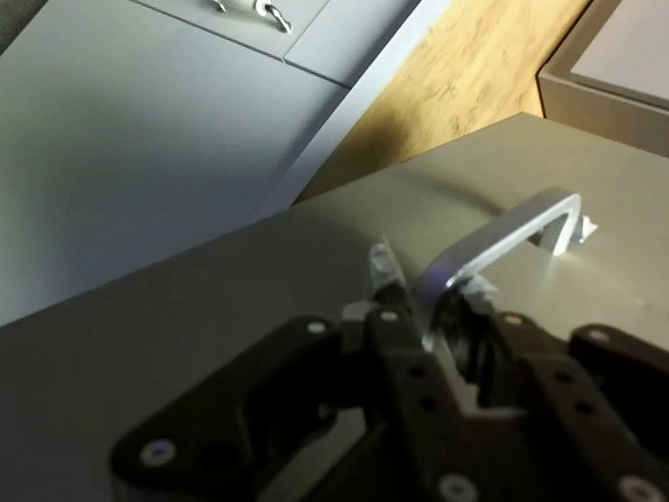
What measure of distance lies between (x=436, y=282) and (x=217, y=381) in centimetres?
7.8

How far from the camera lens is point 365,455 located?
3.37 inches

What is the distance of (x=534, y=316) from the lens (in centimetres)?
18.1

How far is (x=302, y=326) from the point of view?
0.391 feet

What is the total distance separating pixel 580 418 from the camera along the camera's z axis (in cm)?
8.7

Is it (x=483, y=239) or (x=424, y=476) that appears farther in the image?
(x=483, y=239)

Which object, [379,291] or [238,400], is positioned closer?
[238,400]

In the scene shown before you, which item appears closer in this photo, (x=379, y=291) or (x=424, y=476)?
(x=424, y=476)

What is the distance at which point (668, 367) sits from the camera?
10.9 centimetres

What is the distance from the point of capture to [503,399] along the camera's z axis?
11.7 cm

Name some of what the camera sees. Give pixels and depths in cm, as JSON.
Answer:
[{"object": "handle bar", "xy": [503, 233], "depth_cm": 16.7}]

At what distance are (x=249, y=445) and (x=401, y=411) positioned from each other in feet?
0.088

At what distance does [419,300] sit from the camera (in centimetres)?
15.6

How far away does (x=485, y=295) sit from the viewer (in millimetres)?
145

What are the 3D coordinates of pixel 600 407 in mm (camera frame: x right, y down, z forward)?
(46, 27, 90)

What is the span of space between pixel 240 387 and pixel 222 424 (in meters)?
0.010

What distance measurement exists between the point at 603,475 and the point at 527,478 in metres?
0.013

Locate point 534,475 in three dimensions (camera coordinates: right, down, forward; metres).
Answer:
(0.032, 0.036, 0.083)
